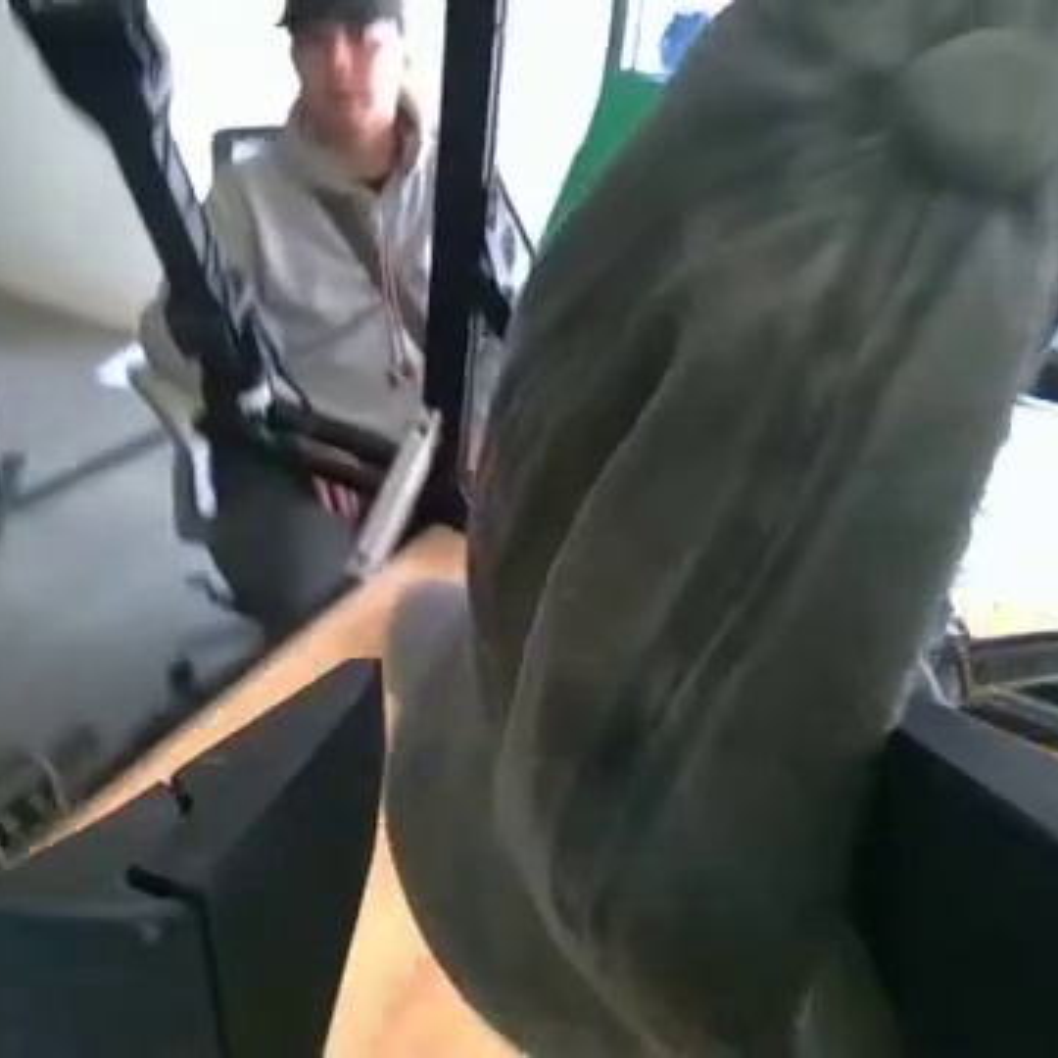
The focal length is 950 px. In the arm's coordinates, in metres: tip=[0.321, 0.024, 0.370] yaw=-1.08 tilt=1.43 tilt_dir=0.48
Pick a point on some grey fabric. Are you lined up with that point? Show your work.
Grey fabric: at (789, 304)
Going straight down, the gripper lands at: (601, 689)
Offset right in the picture ≈ 0.009 m
Offset up in the picture ≈ -0.004 m
Picture right, in the arm's axes = (cos(yaw), sin(yaw)) = (cos(-1.08), sin(-1.08)) = (0.471, -0.882)
Picture up, in the arm's axes = (-sin(yaw), cos(yaw)) = (0.882, 0.471)
Move = offset right · picture right + offset up · picture up = 0.009 · (0.471, -0.882) + (-0.004) · (0.882, 0.471) = (0.001, -0.010) m
New position = tip + move = (0.321, 0.024) + (0.001, -0.010) = (0.322, 0.014) m
Distance to move = √(0.001² + (-0.010)²) = 0.010 m
Lined up (within 0.02 m)? 0.010 < 0.02, so yes
